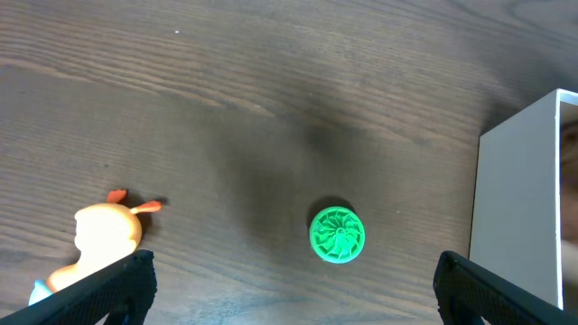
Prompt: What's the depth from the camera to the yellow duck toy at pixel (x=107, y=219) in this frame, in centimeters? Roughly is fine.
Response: about 25 centimeters

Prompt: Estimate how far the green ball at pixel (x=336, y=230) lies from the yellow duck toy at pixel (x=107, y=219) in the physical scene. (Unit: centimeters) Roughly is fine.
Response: about 20 centimeters

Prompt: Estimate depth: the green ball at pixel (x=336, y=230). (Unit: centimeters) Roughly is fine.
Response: about 27 centimeters

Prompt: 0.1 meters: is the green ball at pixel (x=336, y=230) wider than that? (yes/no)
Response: no

